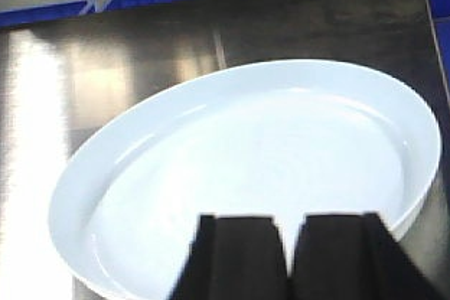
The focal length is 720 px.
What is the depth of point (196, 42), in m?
0.51
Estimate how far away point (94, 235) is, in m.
0.33
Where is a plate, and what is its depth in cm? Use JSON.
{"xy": [292, 139], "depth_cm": 37.6}
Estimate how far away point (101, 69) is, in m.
0.50
